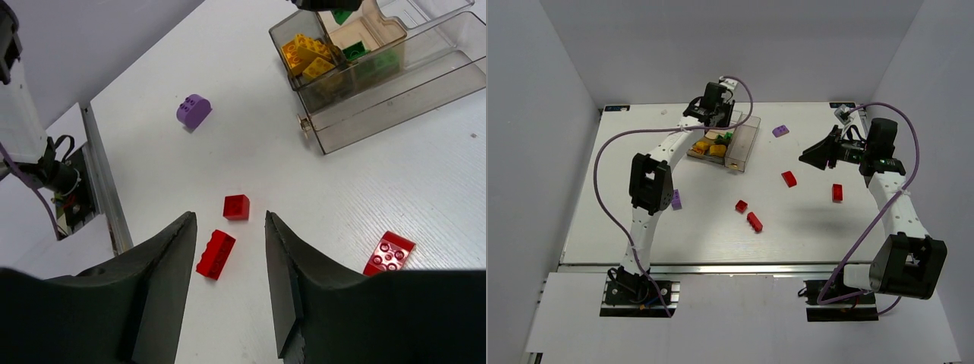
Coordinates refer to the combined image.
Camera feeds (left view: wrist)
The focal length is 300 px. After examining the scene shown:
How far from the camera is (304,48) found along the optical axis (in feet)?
1.533

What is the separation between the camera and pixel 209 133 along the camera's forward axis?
0.550 meters

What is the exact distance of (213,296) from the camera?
408 mm

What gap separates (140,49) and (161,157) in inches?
16.46

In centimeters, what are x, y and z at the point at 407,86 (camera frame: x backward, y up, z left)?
(-41.7, 14.3, -23.3)

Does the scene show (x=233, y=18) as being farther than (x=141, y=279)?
Yes

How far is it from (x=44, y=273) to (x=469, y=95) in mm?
762

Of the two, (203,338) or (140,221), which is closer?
(203,338)

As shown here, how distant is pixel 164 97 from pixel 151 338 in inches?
25.63

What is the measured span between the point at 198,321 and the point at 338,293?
0.404 m

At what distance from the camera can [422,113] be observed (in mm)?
391

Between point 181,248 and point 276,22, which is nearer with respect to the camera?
point 181,248

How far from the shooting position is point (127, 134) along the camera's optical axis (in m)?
0.664

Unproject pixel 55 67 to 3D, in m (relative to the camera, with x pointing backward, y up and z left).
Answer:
(-0.755, 0.307, 0.482)

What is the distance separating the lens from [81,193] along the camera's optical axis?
0.625 m

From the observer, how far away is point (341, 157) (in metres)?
0.415

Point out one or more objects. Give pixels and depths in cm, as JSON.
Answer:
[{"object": "box", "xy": [395, 99], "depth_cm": 41.6}]

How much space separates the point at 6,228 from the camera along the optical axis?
71.1cm
